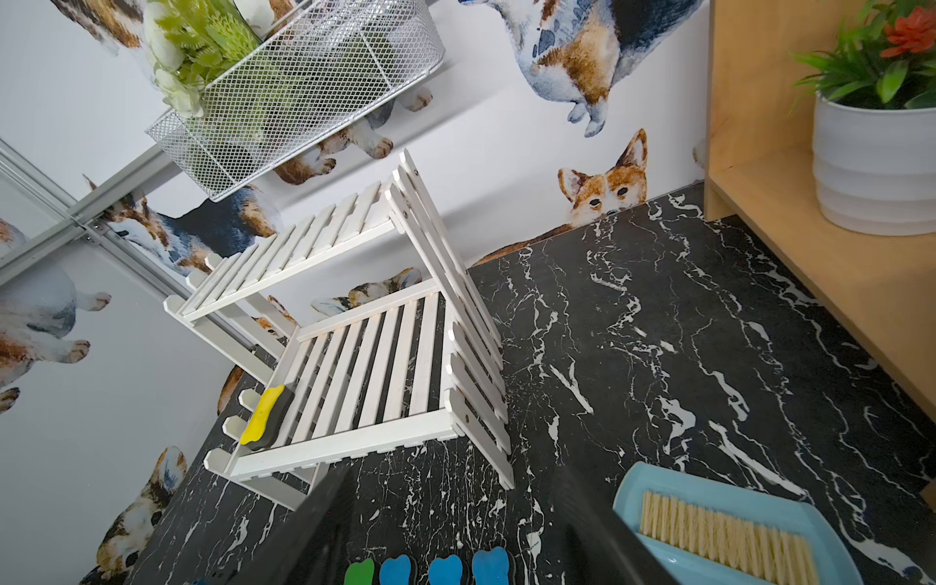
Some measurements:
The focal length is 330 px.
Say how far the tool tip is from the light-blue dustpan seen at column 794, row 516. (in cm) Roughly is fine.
33
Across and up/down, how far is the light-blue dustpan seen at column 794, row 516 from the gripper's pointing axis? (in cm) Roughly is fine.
right 26, down 17
